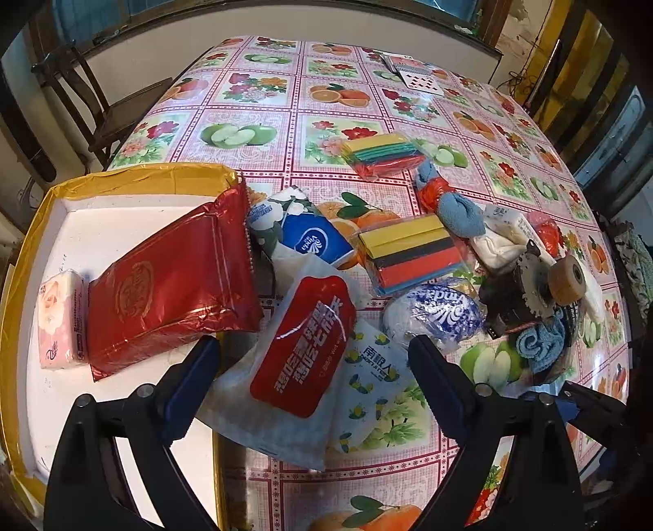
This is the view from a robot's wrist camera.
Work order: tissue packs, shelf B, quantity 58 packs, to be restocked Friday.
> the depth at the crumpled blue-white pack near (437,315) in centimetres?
approximately 15.1 centimetres
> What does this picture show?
A gripper reaches over a table with a fruit-and-flower patterned cloth, where assorted packets, rolled cloths and small items lie beside a yellow-edged white tray holding a red foil pack and a small pink pack.
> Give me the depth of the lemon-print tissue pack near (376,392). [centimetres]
approximately 12.8 centimetres
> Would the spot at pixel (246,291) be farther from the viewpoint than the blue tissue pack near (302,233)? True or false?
false
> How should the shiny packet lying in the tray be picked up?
Grip it gently around the middle so the soft wrapper doesn't tear.
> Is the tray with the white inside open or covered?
It is open, with its white inside showing.
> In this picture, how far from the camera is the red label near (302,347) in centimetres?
approximately 11.4 centimetres
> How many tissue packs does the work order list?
The work order lists 58 packs.
